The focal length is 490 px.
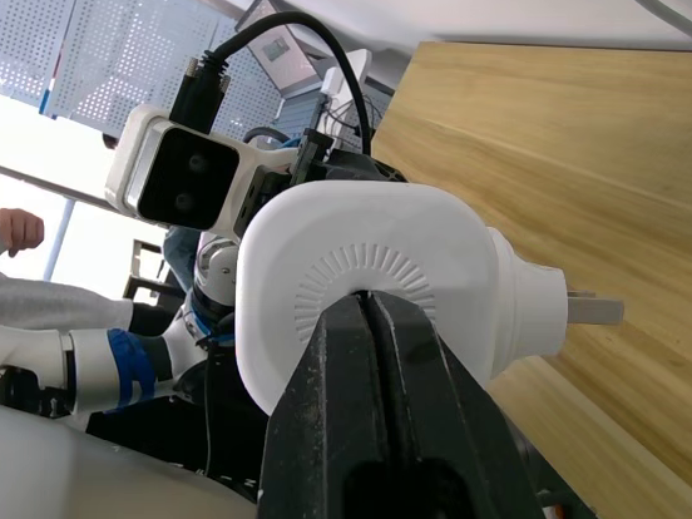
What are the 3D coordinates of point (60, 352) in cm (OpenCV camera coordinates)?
(-21.3, 7.0, 35.6)

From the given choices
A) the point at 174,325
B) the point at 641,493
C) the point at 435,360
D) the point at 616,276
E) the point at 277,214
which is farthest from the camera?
the point at 174,325

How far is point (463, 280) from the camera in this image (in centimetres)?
11.0

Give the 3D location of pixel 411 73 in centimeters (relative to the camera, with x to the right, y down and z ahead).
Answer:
(9.5, -27.1, 71.5)

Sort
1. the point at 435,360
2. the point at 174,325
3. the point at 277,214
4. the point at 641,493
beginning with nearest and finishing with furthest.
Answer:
the point at 435,360, the point at 277,214, the point at 641,493, the point at 174,325

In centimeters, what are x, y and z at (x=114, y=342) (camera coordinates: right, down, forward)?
(-18.5, 6.7, 38.4)

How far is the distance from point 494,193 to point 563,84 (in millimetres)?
114

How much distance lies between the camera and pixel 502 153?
1.617ft

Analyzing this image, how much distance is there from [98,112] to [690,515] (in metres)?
1.670

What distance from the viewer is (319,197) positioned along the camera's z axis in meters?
0.105

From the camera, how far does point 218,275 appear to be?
1.107 feet

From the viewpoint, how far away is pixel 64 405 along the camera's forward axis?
0.347 meters

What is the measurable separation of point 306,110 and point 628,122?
869 mm

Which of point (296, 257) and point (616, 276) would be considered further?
point (616, 276)

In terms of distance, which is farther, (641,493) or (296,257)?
(641,493)

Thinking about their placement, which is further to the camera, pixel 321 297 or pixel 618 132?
pixel 618 132

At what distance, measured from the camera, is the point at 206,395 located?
15.62 inches

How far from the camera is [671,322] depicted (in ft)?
1.008

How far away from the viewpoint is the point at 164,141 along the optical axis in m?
0.195

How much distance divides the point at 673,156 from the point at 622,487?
219mm

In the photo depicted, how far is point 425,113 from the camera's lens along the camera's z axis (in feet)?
2.125

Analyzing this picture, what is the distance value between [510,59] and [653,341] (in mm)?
338

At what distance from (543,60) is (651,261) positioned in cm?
24.5
